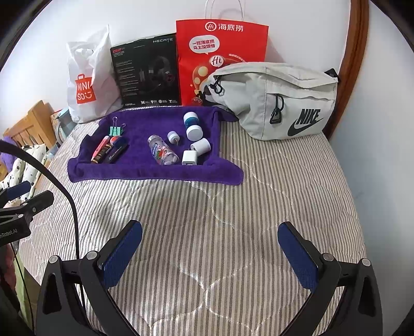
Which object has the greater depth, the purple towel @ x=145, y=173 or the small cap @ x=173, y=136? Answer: small cap
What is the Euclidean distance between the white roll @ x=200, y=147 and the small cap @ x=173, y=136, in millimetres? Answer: 73
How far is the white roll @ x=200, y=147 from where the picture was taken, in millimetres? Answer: 312
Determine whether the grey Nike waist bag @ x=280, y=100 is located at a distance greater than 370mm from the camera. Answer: Nope
